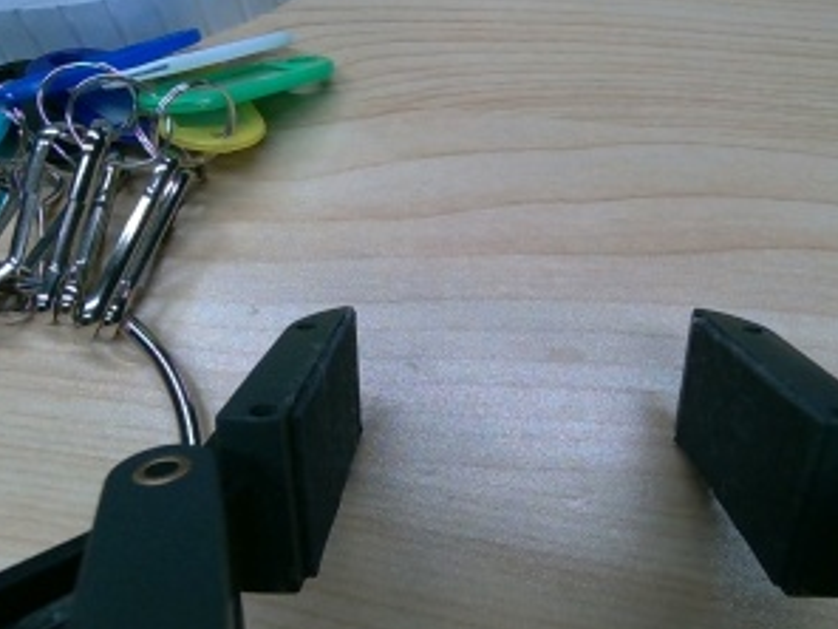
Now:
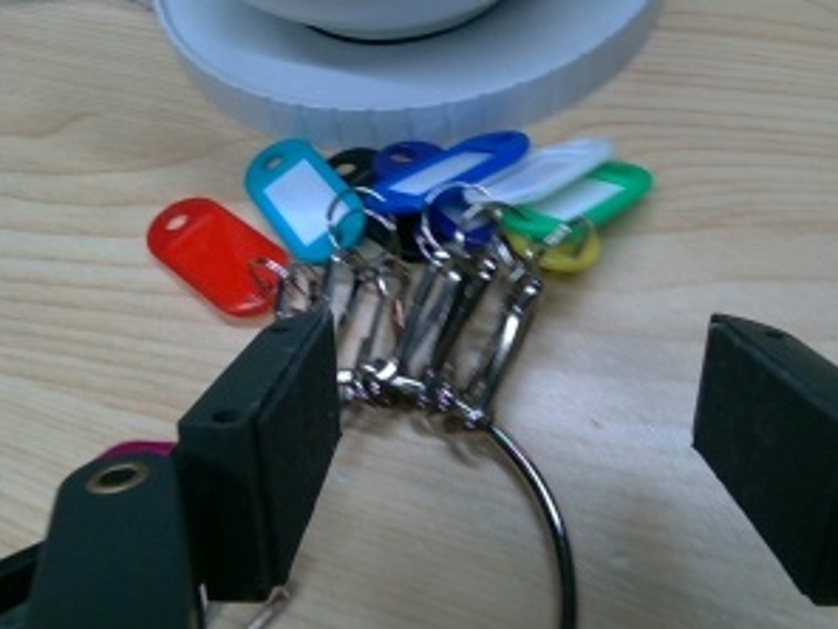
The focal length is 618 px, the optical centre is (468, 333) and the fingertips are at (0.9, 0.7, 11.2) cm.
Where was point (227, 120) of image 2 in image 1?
out of view
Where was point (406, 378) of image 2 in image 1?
[26, 278]
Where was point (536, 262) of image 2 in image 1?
[178, 147]
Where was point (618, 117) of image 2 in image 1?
[317, 18]
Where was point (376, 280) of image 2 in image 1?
[16, 186]
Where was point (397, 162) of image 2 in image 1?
[51, 65]
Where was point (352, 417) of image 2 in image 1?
out of view
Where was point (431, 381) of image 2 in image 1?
[55, 278]
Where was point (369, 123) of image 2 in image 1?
[24, 28]
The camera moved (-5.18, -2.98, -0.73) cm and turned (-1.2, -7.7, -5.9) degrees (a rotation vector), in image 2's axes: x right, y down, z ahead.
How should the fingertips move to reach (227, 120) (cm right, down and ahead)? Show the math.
In image 1: out of view, so can't triangulate
Depth ≈ 18.5 cm
Right of the camera = (x − centre x) × depth / focal length = (227 − 468) × 18.5 / 618 = -7.2 cm
Down from the camera = (y − centre y) × depth / focal length = (120 − 333) × 18.5 / 618 = -6.4 cm
From the fingertips = (right, down, depth) − fingertips = (-7.2, -6.4, 18.5) − (0.9, 0.7, 11.2) = (-8.1, -7.1, 7.3) cm
Between the fingers? no
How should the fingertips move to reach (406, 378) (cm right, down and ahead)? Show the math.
In image 1: (26, 278)
Lens distortion: small
Without the rotation = (26, 278) rotated by (1.2, 7.7, 5.9) degrees = (148, 232)
Disparity in x = 148 − 406 = -258 px
Pixels from centre = 148 − 468 = -320 px
Depth = (focal length × move right − pixels from centre × move ahead) / disparity = (618 × (-5.18) − (-320) × (-0.73)) / (-258) = (-3201.24 − 233.6) / (-258) = -3434.84 / (-258) = 13.3 cm
Right of the camera = (x − centre x) × depth / focal length = (406 − 468) × 13.3 / 618 = -1.3 cm
Down from the camera = (y − centre y) × depth / focal length = (378 − 333) × 13.3 / 618 = 1.0 cm
From the fingertips = (right, down, depth) − fingertips = (-1.3, 1.0, 13.3) − (0.9, 0.7, 11.2) = (-2.2, 0.3, 2.1) cm
Between the fingers? no
